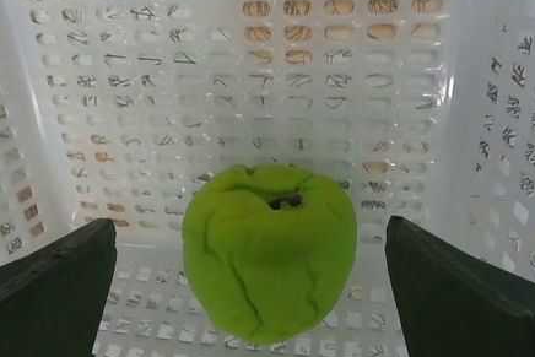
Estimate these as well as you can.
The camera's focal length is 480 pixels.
(1) To put the green toy vegetable where the white basket at pixel (88,39) is, should it go right or left in the photo?
Solution: left
(2) Should the green toy vegetable go down or up in the frame in order to reach the white basket at pixel (88,39)?
Solution: up
